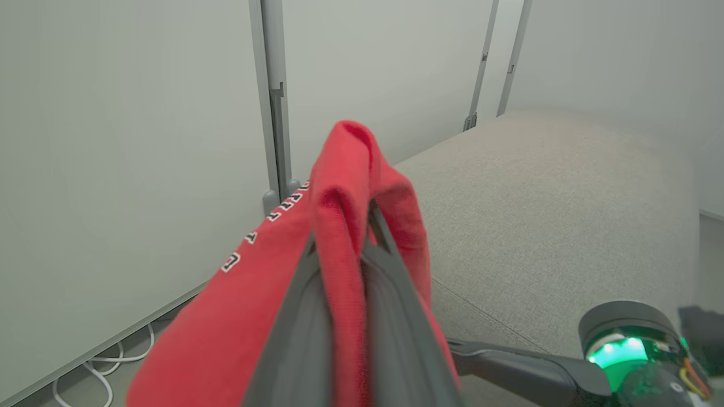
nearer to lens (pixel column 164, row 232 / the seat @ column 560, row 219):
The seat @ column 560, row 219
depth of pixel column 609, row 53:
106.2 cm
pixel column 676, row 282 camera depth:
43.2 cm
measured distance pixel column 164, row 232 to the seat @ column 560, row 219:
72.8 cm
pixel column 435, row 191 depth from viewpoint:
58.9 cm
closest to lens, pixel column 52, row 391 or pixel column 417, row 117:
Pixel column 52, row 391
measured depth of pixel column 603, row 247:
46.6 cm
